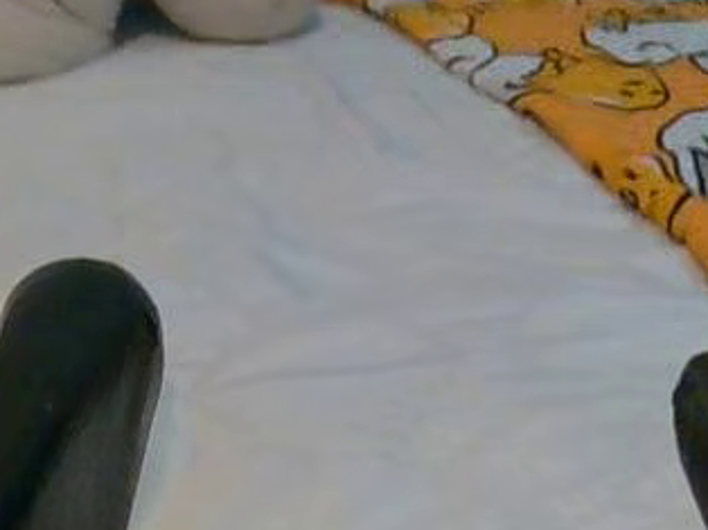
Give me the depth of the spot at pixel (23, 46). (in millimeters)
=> About 876 millimeters
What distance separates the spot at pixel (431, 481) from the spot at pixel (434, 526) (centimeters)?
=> About 2.8 centimeters
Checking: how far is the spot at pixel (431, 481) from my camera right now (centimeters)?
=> About 39.8 centimeters
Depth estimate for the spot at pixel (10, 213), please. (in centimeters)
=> About 63.4 centimeters
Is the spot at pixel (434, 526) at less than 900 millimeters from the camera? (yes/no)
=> Yes
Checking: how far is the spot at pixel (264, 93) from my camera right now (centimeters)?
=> About 83.6 centimeters
